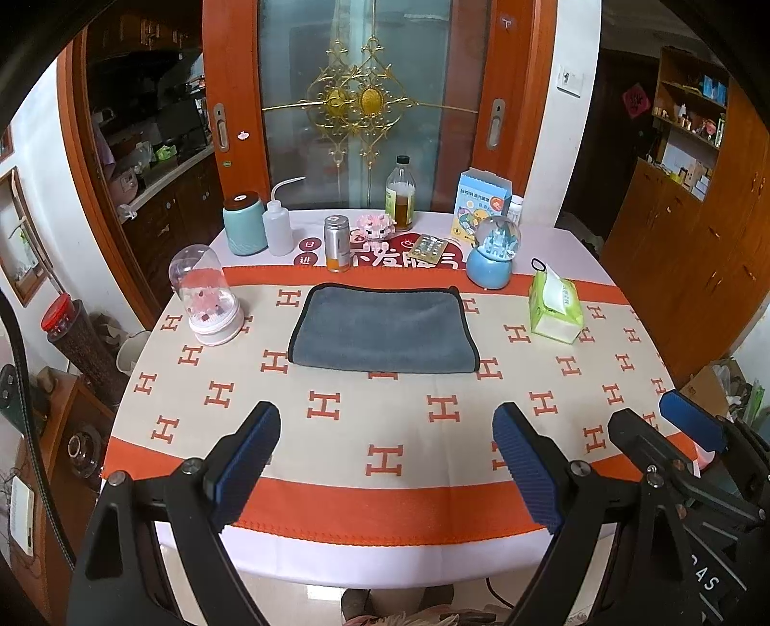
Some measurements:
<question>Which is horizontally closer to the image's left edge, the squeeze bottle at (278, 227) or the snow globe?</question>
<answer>the squeeze bottle</answer>
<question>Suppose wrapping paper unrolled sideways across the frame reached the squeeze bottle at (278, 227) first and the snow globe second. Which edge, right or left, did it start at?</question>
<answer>left</answer>
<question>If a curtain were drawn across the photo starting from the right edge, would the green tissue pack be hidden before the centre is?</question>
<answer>yes</answer>
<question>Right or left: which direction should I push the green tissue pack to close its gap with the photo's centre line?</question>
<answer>left</answer>
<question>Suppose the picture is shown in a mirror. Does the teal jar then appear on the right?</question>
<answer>yes</answer>
